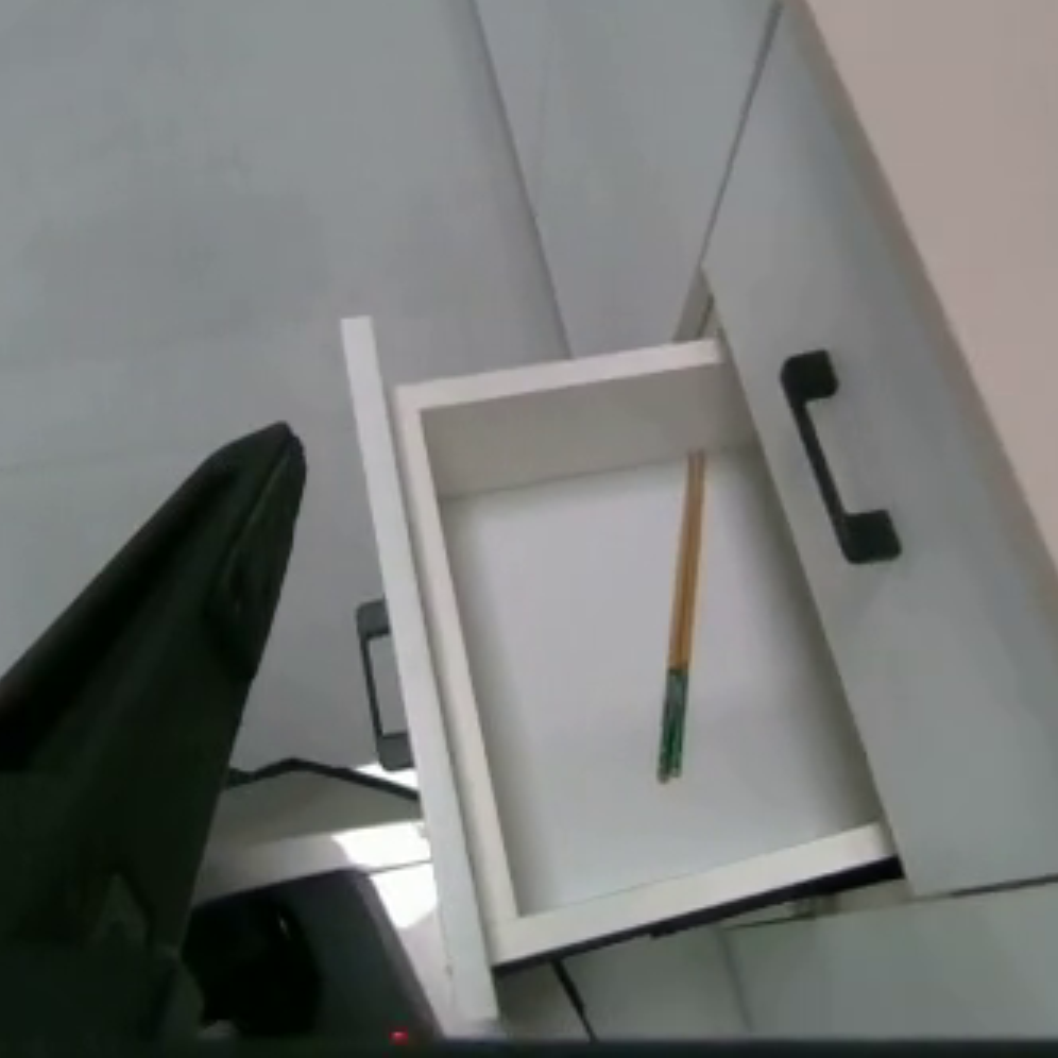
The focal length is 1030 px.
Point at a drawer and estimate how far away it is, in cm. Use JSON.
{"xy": [521, 457], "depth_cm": 71.3}
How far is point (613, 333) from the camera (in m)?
0.908
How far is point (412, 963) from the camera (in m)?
0.740
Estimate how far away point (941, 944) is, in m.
0.464
